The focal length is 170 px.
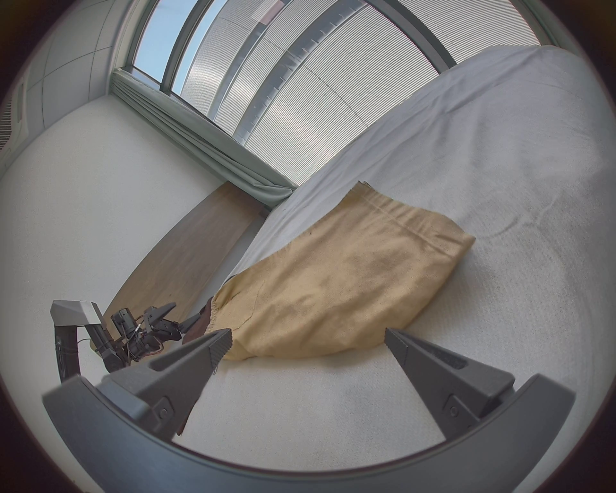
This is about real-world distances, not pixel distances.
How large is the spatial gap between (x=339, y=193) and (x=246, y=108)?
3.720ft

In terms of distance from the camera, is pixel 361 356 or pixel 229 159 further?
pixel 229 159

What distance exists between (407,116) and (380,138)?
0.370ft

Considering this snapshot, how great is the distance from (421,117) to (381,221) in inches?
14.96

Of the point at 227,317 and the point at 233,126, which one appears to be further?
the point at 233,126

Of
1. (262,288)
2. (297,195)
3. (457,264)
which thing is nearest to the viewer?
(457,264)

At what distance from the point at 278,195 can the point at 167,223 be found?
81.0cm

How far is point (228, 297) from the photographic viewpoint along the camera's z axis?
39.3 centimetres

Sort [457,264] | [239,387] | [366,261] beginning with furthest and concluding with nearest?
[239,387] → [366,261] → [457,264]

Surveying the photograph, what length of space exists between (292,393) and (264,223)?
1147 mm

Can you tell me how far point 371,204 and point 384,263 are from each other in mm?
130

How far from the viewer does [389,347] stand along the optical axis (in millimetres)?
82

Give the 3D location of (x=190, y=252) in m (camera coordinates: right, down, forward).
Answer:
(-0.717, 0.034, 0.892)

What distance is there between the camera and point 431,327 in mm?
84

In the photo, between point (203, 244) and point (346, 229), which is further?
point (203, 244)

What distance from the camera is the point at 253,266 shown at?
1.259ft

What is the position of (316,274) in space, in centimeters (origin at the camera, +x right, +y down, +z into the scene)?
(1.2, 3.6, 21.8)

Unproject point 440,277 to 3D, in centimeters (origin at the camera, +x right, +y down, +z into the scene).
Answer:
(8.8, 2.0, 9.1)

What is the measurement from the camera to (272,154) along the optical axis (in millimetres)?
1128

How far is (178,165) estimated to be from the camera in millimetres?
1054

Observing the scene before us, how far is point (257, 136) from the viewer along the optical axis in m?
1.05

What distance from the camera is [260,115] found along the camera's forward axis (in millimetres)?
948

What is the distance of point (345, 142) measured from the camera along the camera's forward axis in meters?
0.98
